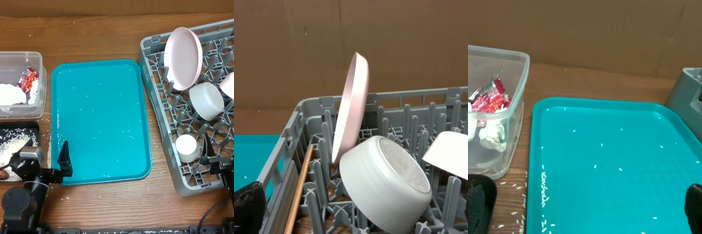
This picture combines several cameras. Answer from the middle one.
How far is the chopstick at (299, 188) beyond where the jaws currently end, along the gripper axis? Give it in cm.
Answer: 17.0 cm
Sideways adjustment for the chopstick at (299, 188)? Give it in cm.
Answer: left by 10.1 cm
